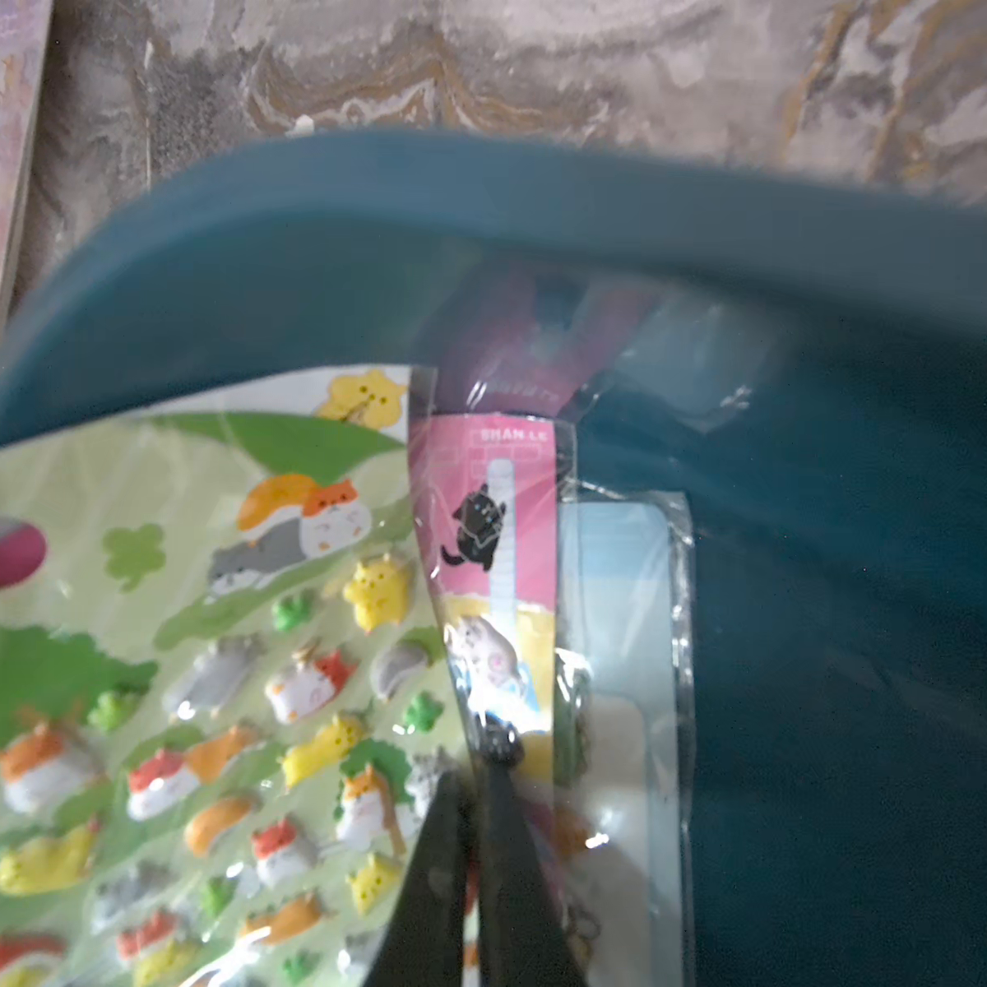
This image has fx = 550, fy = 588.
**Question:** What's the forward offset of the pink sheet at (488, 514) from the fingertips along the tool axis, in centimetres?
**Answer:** 1.3cm

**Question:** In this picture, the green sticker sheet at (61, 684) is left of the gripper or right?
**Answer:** left

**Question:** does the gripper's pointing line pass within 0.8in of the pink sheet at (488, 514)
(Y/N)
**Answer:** N

